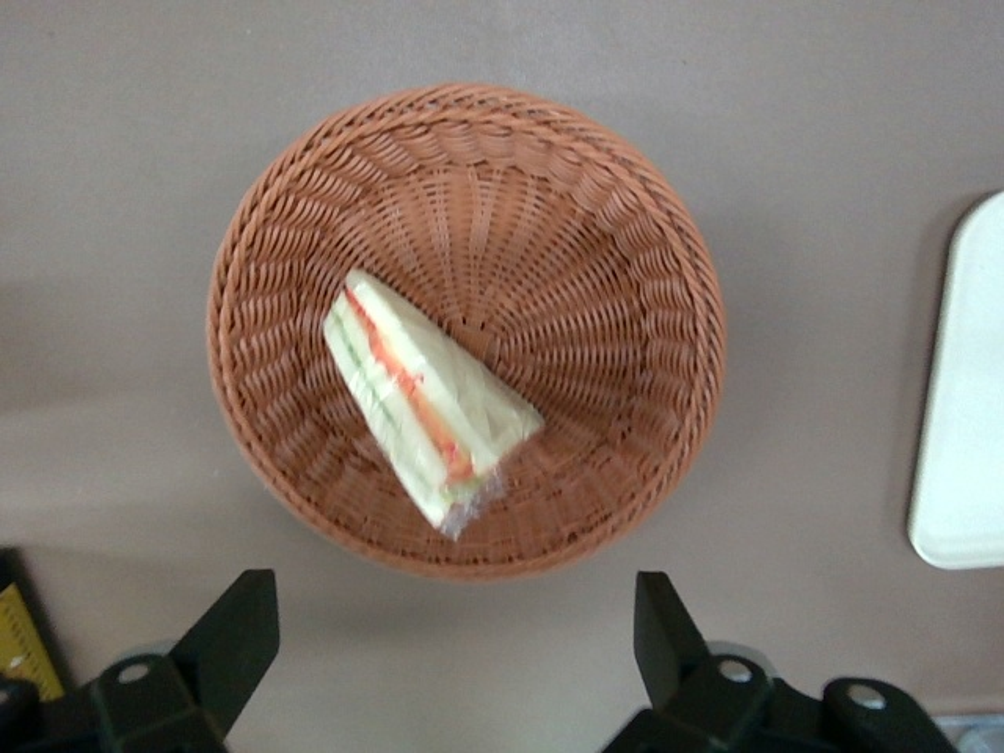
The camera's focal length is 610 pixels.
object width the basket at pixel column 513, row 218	11.2 in
